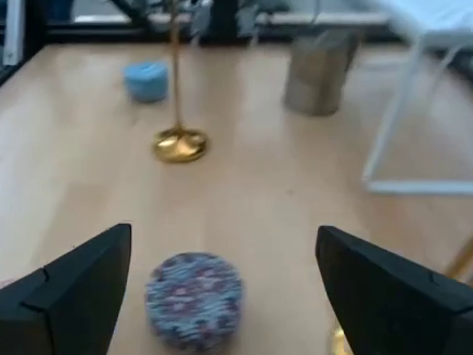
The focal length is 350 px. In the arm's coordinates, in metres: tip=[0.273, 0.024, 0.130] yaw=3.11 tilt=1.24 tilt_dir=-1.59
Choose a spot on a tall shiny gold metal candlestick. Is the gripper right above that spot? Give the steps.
Tall shiny gold metal candlestick: pixel (180, 143)
Going straight down, the gripper lands: below the image
Error right in the image ≈ -0.032 m
Error up in the image ≈ 0.259 m
Image right, in the arm's axes = (cos(yaw), sin(yaw)) = (cos(3.11), sin(3.11)) = (-1.000, 0.032)
Image up, in the arm's axes = (-sin(yaw), cos(yaw)) = (-0.032, -1.000)
Move = error right × image right + error up × image up = -0.032 × (-1.000, 0.032) + 0.259 × (-0.032, -1.000) = (0.024, -0.260) m
Target = tip + move = (0.273, 0.024) + (0.024, -0.260) = (0.297, -0.236) m
Length of the move = √(0.024² + (-0.260)²) = 0.261 m
Lined up (within 0.02 m)? 0.261 ≥ 0.02, so no
